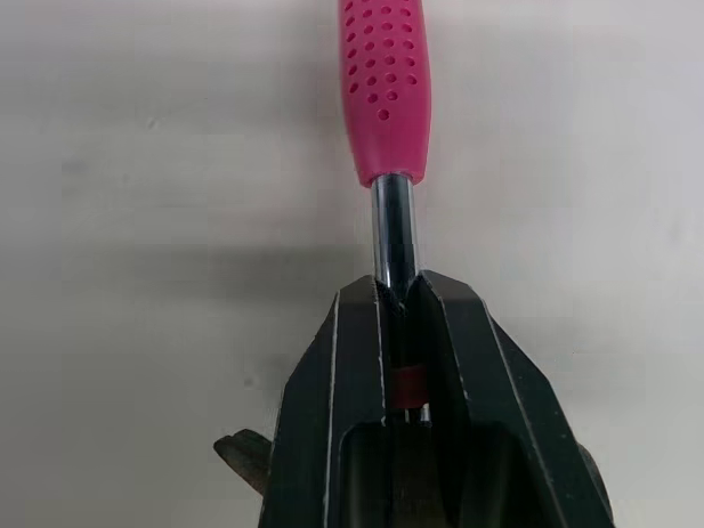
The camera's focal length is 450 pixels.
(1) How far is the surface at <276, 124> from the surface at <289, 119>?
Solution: 0.4 cm.
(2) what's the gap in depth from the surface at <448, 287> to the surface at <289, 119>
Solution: 5.4 cm.
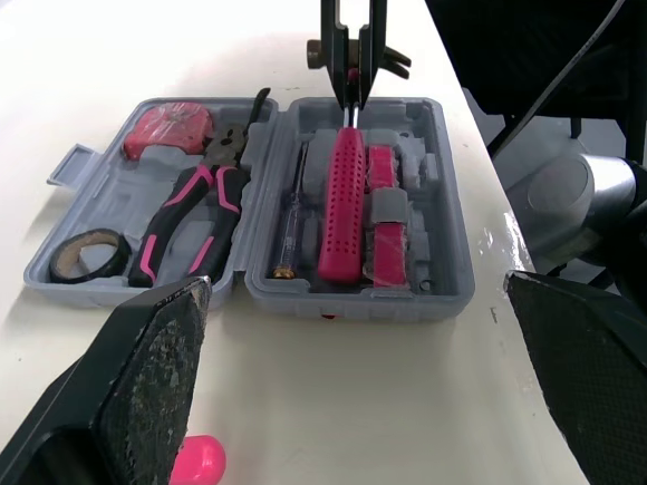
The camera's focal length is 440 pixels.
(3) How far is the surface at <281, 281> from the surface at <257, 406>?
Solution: 6.2 cm.
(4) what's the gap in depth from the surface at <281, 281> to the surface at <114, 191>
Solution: 7.6 cm.
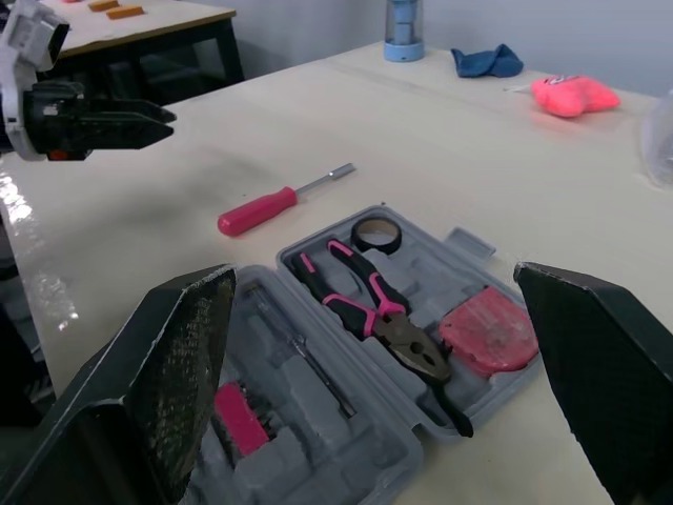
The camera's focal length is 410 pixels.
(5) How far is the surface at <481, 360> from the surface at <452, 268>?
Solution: 9.5 cm.
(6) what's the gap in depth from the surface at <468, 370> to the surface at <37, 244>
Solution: 15.6 cm.
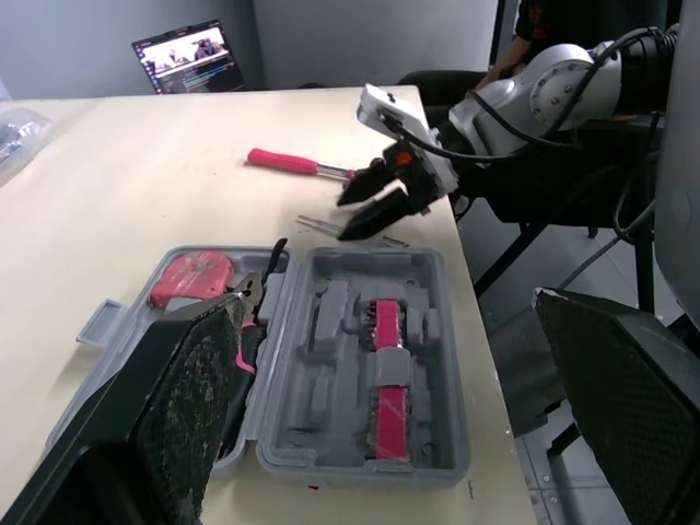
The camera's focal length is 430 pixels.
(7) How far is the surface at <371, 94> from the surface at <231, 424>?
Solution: 25.1 cm.
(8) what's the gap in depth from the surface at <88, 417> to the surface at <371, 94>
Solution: 27.1 cm.
